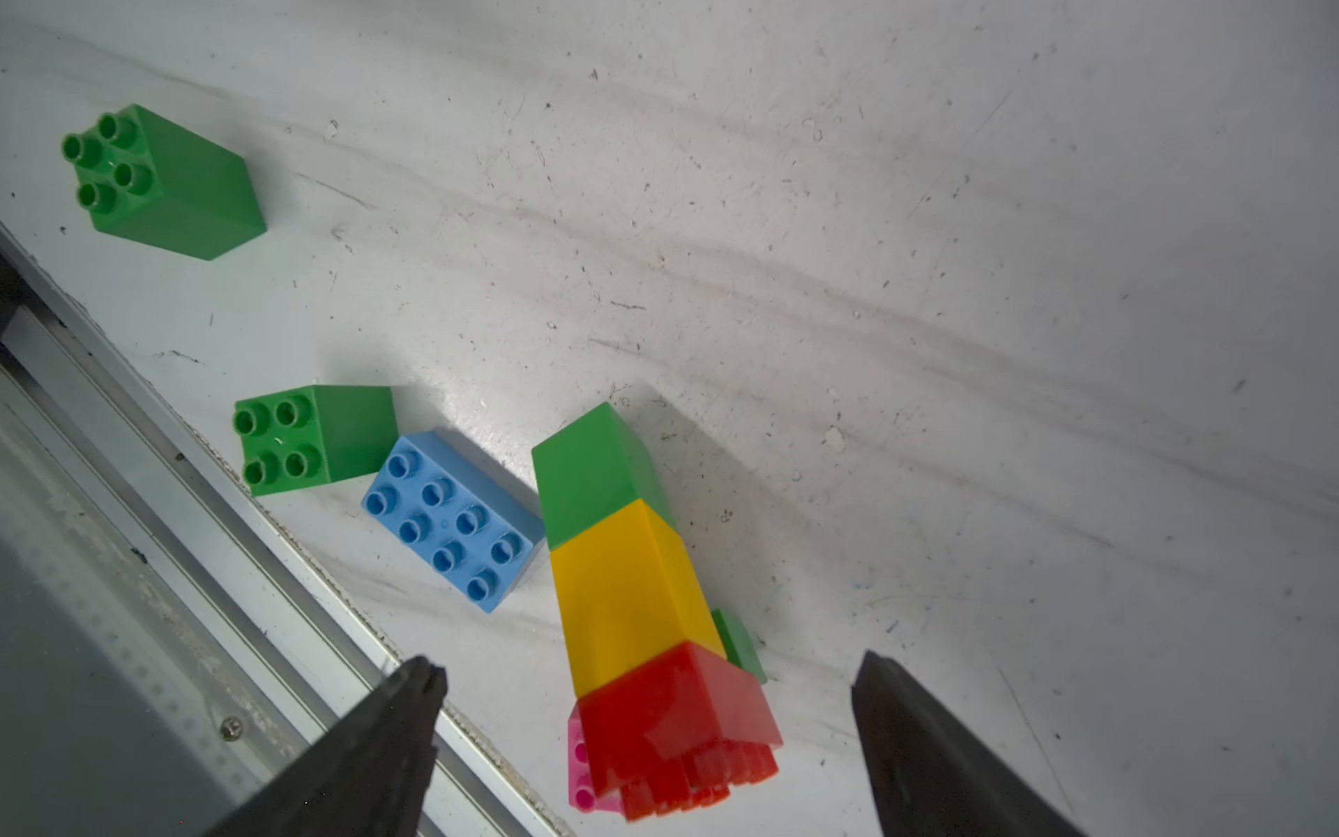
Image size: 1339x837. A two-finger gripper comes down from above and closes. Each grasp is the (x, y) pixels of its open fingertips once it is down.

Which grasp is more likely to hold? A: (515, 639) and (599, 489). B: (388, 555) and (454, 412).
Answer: B

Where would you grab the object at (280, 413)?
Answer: [[376, 538], [451, 421]]

